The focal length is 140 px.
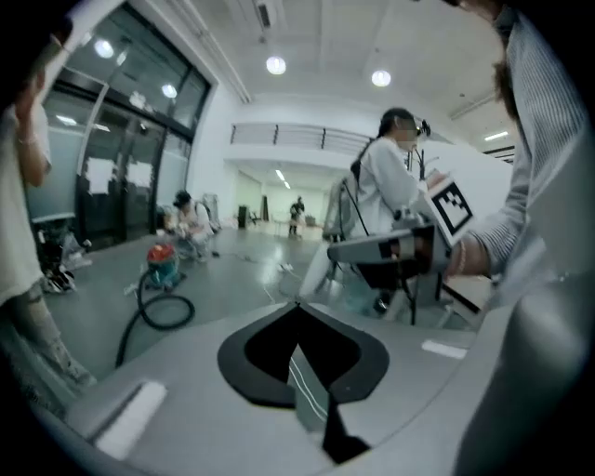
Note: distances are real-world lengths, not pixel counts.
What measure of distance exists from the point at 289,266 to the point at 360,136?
185.53 inches

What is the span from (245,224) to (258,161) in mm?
2679

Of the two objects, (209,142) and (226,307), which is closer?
(226,307)

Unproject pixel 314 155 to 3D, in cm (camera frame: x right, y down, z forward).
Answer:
(54.3, -251.5, 400.1)

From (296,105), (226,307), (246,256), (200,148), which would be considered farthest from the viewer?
(296,105)

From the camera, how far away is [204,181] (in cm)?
355.1

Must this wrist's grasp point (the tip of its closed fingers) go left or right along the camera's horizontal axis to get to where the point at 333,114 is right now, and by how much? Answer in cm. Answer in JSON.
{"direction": "right", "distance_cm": 121.8}

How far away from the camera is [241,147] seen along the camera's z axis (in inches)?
159.33

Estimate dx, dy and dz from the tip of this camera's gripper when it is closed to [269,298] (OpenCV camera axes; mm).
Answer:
(-299, 596, 1264)

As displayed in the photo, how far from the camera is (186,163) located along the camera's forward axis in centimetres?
301.3

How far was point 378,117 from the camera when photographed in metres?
3.712

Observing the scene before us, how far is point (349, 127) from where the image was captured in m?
3.861

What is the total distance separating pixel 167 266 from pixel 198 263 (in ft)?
2.365

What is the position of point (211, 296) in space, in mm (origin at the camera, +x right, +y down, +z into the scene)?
(-860, 600, 1224)

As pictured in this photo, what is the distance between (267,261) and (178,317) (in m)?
1.551

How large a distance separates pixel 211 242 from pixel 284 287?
2175mm

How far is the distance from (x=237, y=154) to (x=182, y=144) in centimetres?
175.4

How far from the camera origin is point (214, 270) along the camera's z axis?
172.5 cm

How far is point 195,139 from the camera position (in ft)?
9.673

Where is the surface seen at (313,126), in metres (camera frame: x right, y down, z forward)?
(0.543, -3.600, 3.910)

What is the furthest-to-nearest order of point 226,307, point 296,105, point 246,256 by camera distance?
point 296,105 > point 246,256 > point 226,307

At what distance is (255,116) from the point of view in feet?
12.984

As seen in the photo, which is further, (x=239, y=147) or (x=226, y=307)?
(x=239, y=147)

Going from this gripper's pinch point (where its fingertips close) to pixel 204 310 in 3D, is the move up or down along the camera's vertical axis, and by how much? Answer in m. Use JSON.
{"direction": "down", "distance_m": 0.598}

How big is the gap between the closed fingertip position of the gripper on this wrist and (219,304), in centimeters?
139.9

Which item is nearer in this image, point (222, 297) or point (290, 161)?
point (222, 297)

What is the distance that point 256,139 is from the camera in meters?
4.137
